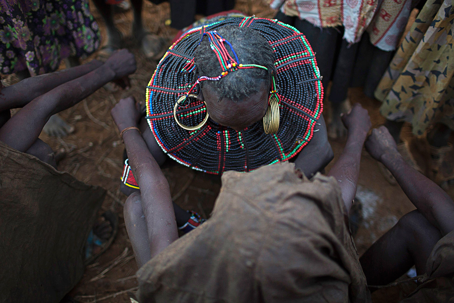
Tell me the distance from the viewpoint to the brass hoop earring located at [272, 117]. 84.5 centimeters.
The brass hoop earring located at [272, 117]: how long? 8.0 centimeters.
